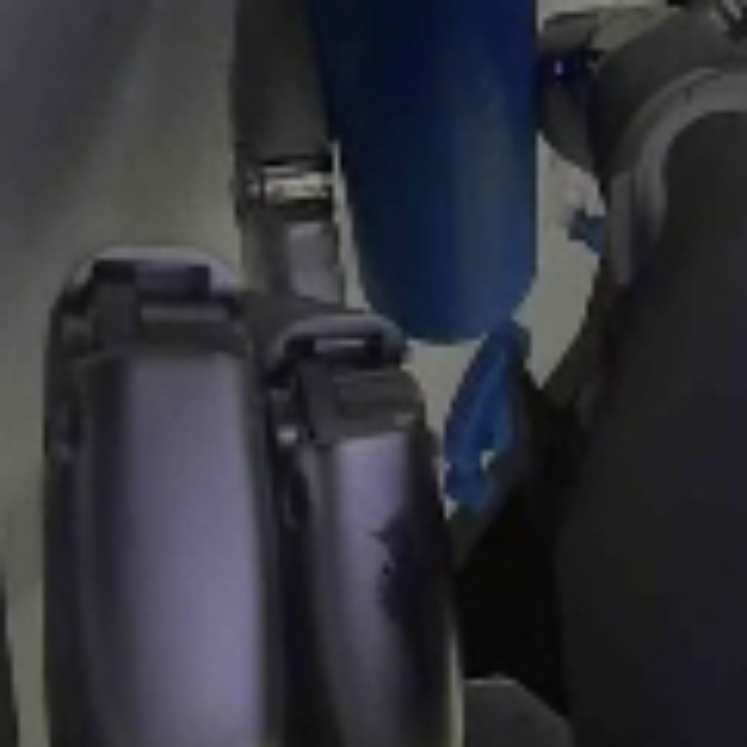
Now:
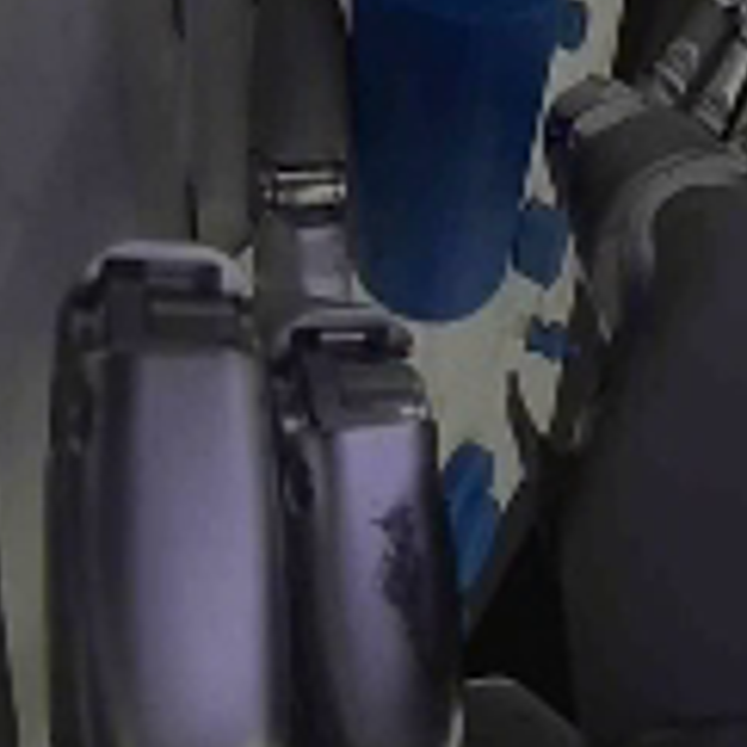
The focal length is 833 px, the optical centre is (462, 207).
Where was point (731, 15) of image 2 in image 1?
out of view
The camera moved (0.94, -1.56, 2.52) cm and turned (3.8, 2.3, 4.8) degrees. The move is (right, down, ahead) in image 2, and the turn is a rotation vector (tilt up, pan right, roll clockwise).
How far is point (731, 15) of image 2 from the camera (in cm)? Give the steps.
Match in image 1: out of view, so can't triangulate
Depth: about 37.0 cm
